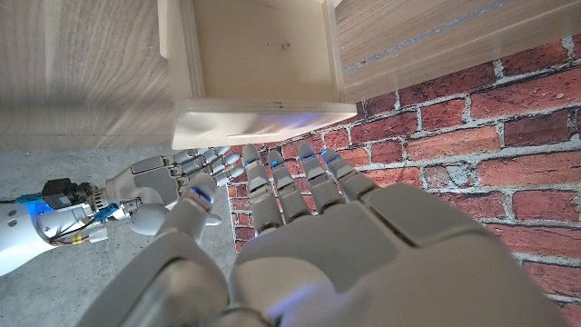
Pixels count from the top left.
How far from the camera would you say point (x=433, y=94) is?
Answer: Approx. 49.9 centimeters.
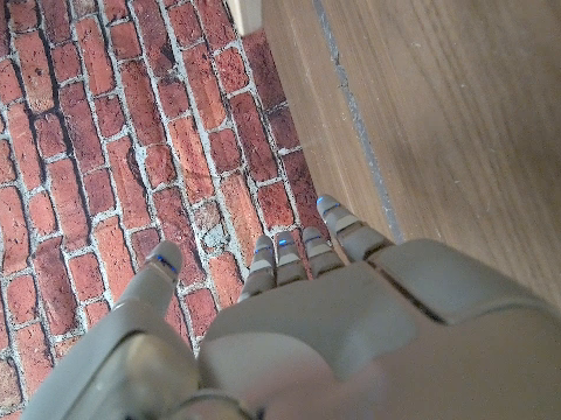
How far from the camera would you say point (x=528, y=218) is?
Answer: Approx. 13.8 centimeters.
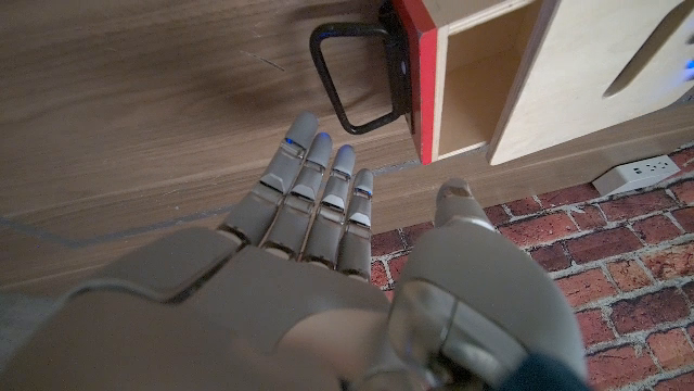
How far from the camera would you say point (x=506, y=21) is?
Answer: Approx. 20.8 centimeters.
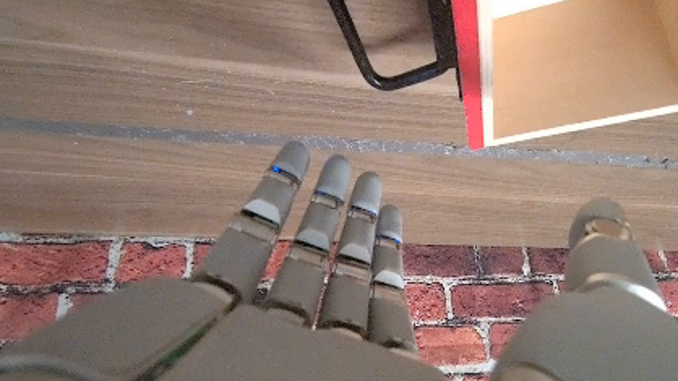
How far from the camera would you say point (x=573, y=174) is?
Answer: Approx. 39.0 centimeters.
